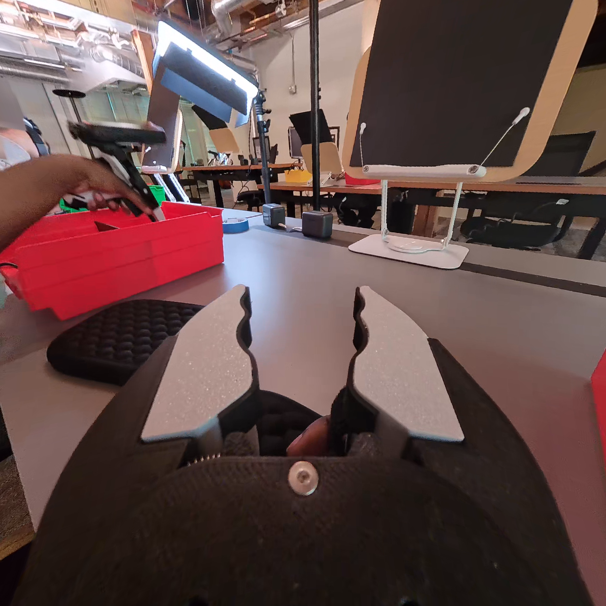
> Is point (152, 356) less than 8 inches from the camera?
Yes
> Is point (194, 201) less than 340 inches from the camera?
Yes
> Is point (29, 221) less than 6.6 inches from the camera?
No
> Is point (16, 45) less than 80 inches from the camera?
No
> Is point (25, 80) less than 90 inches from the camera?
No
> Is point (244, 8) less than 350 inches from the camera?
Yes
